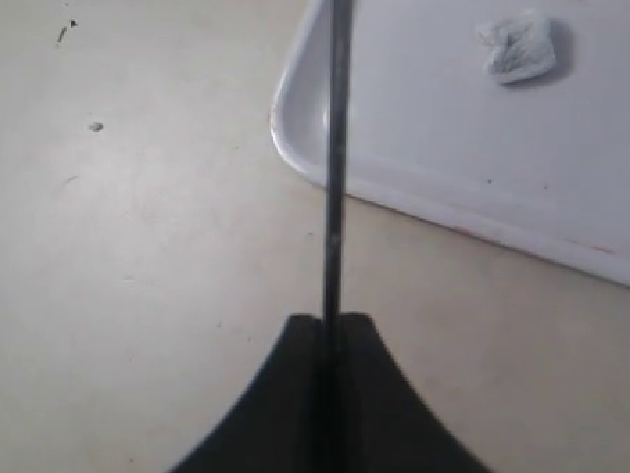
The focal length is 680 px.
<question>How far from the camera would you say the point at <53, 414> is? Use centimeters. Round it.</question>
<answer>30 centimeters</answer>
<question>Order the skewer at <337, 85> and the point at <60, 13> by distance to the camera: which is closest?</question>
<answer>the skewer at <337, 85></answer>
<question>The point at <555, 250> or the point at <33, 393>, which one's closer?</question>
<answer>the point at <555, 250></answer>
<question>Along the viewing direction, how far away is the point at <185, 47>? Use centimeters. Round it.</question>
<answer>31 centimeters</answer>
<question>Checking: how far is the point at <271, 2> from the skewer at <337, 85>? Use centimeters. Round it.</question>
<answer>6 centimeters</answer>
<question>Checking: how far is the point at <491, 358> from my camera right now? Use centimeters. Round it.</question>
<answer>23 centimeters</answer>
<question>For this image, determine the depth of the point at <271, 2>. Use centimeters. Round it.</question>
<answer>30 centimeters</answer>
